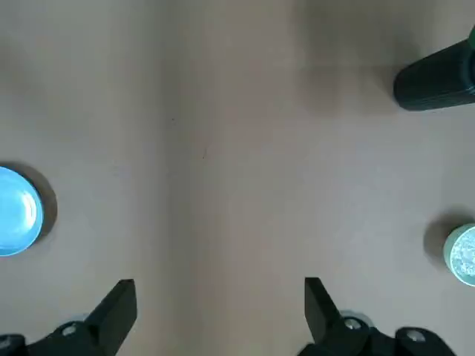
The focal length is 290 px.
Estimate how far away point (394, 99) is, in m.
0.598
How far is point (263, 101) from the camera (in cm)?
60.0
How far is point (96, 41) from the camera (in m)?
0.588
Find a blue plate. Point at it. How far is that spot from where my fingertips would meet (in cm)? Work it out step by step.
Where the fingertips would meet: pixel (222, 279), depth ~ 15.6 cm
Blue plate: pixel (20, 202), depth ~ 63.2 cm
Ahead = object depth - fingertip depth = 63.2 - 15.6 = 47.6 cm
Right of the fingertips ~ -47.5 cm
Down from the fingertips ~ -0.4 cm
Total distance = sqrt(ahead**2 + right**2 + down**2) = sqrt(47.6**2 + (-47.5)**2 + (-0.4)**2) = 67.2 cm
